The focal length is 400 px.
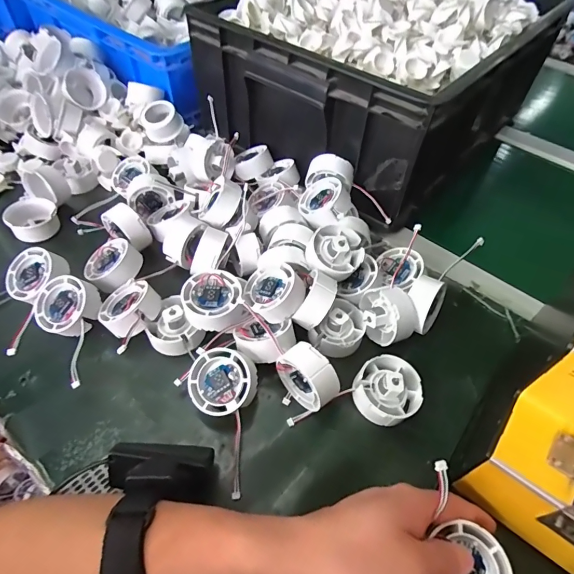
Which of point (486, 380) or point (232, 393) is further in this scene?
point (486, 380)

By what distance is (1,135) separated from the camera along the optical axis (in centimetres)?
57.7

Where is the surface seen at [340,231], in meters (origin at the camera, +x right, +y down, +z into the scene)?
(0.055, -0.057, 0.409)

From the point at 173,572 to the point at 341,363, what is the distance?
216 mm

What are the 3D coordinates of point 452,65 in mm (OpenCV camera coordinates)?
(189, -254, 457)

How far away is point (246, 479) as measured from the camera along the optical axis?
31.0cm

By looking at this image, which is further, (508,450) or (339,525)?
(508,450)

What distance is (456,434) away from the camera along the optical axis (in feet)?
1.10

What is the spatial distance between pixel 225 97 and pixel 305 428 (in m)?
0.43

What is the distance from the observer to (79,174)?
518 mm

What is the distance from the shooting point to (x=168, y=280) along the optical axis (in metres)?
0.43

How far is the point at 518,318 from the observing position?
0.41 meters

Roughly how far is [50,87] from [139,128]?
0.13 metres

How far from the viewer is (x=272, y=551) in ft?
0.70

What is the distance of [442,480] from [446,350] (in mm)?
169

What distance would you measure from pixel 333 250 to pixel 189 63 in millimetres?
373

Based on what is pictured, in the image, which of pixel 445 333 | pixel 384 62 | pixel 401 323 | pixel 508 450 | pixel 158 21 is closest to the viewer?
pixel 508 450

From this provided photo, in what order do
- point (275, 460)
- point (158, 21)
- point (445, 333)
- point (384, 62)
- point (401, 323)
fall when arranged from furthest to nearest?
point (158, 21)
point (384, 62)
point (445, 333)
point (401, 323)
point (275, 460)

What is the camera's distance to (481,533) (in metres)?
0.26

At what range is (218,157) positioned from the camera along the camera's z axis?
0.50 metres

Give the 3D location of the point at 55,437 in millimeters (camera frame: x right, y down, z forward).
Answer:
(-189, 124, 326)

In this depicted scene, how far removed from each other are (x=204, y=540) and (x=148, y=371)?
7.03 inches
